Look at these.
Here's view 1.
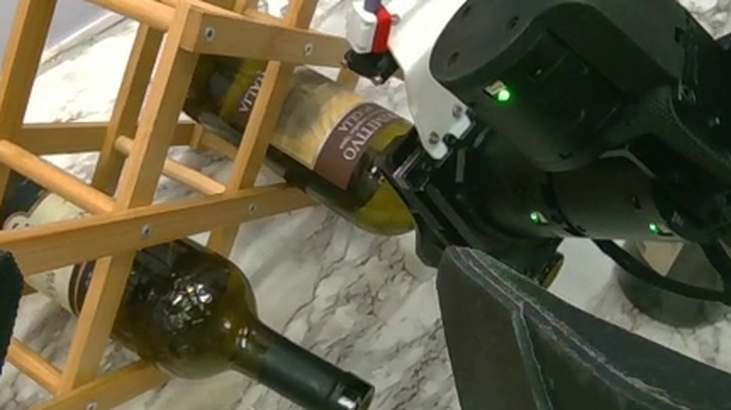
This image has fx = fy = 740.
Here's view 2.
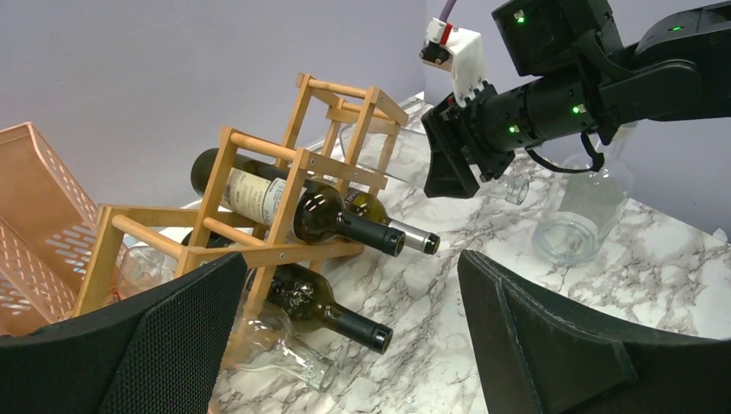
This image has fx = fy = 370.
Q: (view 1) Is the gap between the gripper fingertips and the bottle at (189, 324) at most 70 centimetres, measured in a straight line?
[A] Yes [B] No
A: A
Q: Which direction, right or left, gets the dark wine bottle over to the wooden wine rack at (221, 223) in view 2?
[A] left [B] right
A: A
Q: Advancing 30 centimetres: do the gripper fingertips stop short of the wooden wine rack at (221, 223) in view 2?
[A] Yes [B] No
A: B
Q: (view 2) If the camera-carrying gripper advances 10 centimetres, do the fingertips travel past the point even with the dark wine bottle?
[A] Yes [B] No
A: B
